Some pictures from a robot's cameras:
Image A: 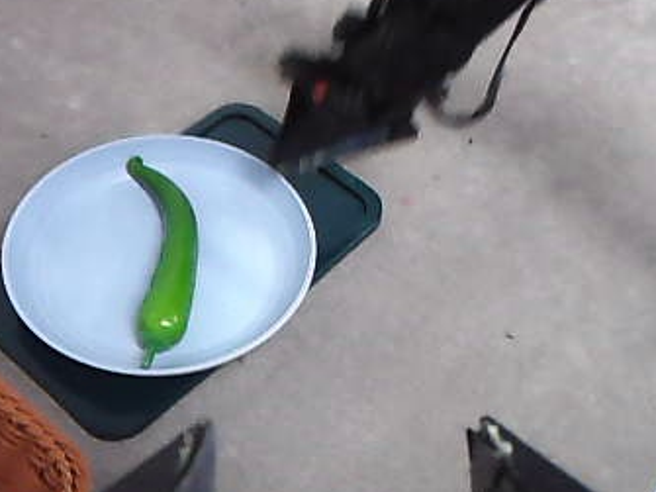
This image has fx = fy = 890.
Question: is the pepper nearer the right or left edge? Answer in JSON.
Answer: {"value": "left"}

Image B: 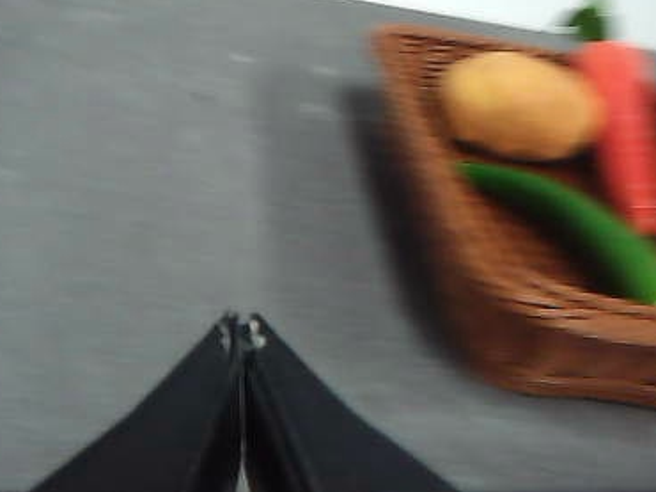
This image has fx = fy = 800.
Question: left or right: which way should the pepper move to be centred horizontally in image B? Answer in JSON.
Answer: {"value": "left"}

